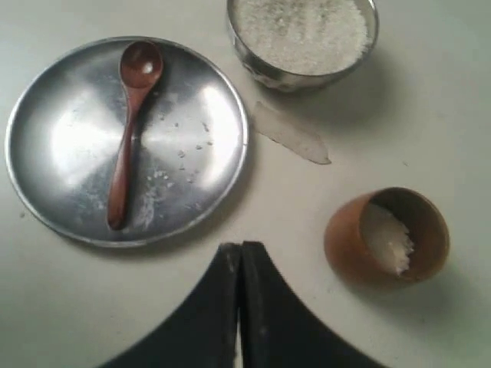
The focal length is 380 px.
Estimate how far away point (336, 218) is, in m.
0.294
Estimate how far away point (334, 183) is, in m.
0.351
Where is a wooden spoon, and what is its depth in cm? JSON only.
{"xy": [142, 64], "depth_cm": 35.5}
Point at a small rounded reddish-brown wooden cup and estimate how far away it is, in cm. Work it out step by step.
Position in the image: (348, 254)
Endpoints: (326, 254), (445, 223)
Size in the image = sqrt((445 - 326)^2 + (254 - 223)^2) = 123 px
True size: about 8.6 cm
Distance = focal length * true size / size in the image = 380 * 8.6 / 123 = 26.6 cm
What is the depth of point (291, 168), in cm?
35.1
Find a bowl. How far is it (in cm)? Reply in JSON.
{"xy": [277, 78], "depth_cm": 32.1}
